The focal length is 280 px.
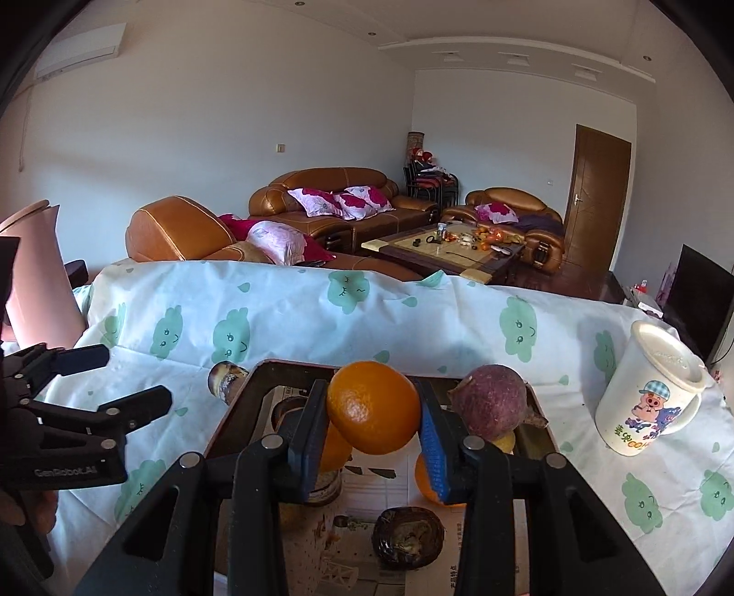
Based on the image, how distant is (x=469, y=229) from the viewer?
85.82 inches

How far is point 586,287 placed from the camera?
2655 millimetres

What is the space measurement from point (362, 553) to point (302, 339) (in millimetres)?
190

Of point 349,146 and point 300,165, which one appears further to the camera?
point 349,146

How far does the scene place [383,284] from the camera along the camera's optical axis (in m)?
0.28

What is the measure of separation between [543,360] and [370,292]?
190 mm

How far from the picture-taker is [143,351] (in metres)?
0.24

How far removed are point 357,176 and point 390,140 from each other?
1220mm

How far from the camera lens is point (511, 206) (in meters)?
3.21

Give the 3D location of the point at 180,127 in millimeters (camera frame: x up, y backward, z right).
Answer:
(1523, -1500, -1535)

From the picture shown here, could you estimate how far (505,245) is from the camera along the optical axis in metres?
1.90

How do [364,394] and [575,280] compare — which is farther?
[575,280]

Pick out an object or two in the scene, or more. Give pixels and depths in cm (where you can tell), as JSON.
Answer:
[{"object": "cartoon pig", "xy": [651, 394]}, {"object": "pink kettle", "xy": [34, 279]}, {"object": "tray", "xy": [239, 404], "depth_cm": 16.0}, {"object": "purple round fruit", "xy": [488, 401], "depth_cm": 14.3}]

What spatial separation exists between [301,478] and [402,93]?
4.85 metres

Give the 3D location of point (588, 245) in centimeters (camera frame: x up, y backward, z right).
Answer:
(103.2, -309.9, 318.0)

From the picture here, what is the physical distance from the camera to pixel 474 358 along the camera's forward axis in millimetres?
250

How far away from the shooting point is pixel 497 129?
316.6 cm

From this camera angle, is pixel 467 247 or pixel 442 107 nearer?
pixel 467 247
